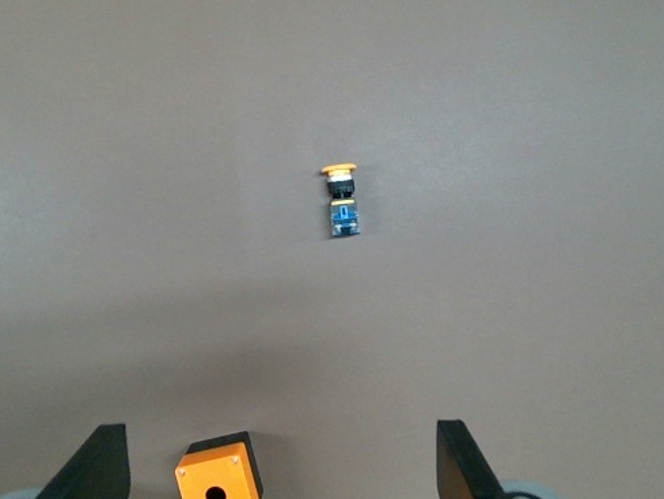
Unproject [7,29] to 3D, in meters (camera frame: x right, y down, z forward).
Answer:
(-0.372, -0.252, 0.581)

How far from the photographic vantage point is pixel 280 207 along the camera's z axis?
59.7 cm

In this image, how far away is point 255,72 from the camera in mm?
586

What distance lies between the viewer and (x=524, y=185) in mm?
596

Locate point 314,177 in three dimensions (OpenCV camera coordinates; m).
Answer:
(-0.020, -0.082, 0.595)

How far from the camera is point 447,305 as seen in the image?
0.605 m

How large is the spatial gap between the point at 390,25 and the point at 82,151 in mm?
378

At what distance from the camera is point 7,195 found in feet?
1.947

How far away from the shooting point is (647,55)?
23.08 inches

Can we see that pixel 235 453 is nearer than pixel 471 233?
Yes

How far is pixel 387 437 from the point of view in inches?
24.24

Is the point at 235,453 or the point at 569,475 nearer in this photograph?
the point at 235,453

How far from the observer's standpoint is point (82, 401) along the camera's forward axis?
0.611 metres

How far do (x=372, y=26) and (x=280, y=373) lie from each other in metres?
0.407

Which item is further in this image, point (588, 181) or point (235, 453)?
point (588, 181)

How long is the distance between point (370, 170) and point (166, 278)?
0.264 m

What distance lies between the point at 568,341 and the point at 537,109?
0.873 ft

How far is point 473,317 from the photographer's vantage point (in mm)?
606

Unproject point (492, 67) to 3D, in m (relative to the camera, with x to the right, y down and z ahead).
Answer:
(0.179, -0.204, 0.587)

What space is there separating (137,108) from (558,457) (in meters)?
0.630

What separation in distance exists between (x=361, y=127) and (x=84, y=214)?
0.333m
